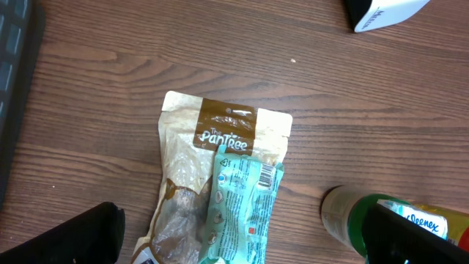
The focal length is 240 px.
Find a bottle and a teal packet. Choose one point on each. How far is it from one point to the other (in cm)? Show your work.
Bottle: at (347, 202), depth ≈ 24.4 cm
Teal packet: at (246, 179), depth ≈ 24.9 cm
Offset in the image plane ≈ 10.7 cm
Depth offset = 24.9 − 24.4 = 0.5 cm
Distance = √(offset in the image plane² + depth offset²) = √(10.7² + 0.5²) = 10.7 cm
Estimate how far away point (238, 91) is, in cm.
29.8
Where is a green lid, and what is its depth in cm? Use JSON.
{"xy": [355, 234], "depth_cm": 21.7}
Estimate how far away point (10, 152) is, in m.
0.261
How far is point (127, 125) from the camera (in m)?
0.280
